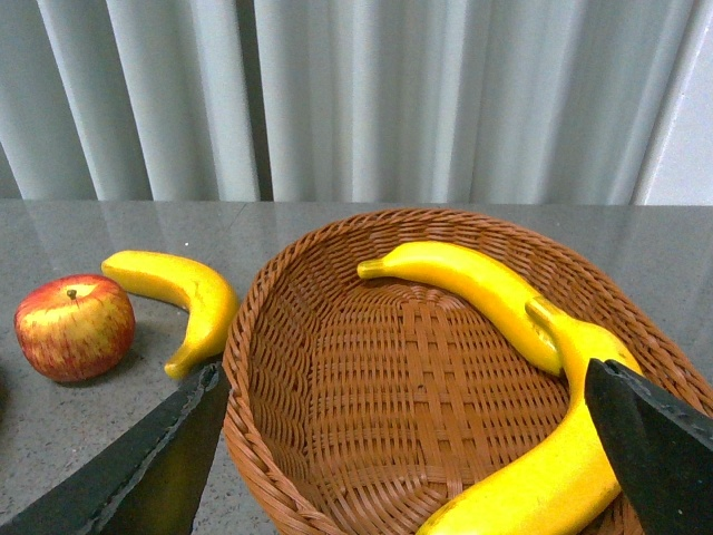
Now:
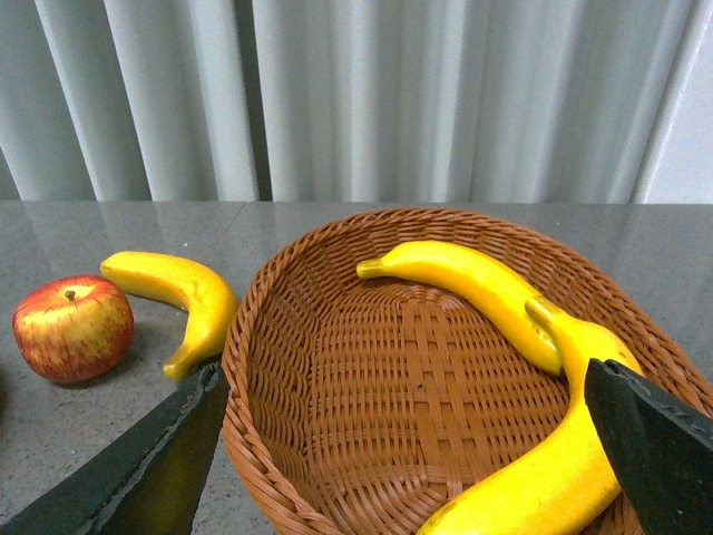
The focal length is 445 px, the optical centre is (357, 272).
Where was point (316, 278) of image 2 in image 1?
[317, 278]
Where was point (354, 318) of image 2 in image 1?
[355, 318]
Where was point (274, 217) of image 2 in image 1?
[275, 217]
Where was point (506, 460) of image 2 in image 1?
[506, 461]
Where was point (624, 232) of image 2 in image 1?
[624, 233]
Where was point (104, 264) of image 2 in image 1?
[105, 263]
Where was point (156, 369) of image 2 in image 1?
[157, 368]
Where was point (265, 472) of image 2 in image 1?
[266, 470]
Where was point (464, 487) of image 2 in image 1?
[463, 487]
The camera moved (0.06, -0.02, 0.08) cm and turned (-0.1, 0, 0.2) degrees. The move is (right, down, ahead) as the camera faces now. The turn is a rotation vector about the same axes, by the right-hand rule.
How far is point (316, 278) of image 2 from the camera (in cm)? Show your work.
In image 1: (317, 278)
Lens distortion: small
With the camera's turn undone = (317, 278) rotated by (0.1, 0, -0.2) degrees = (317, 277)
Disparity in x = 317 − 316 = 1 px, too small to triangulate
Estimated depth ≈ 37.3 cm
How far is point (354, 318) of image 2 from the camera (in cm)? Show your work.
In image 1: (355, 318)
Lens distortion: small
With the camera's turn undone = (355, 318) rotated by (0.1, 0, -0.2) degrees = (355, 317)
Disparity in x = 355 − 354 = 1 px, too small to triangulate
Estimated depth ≈ 36.4 cm
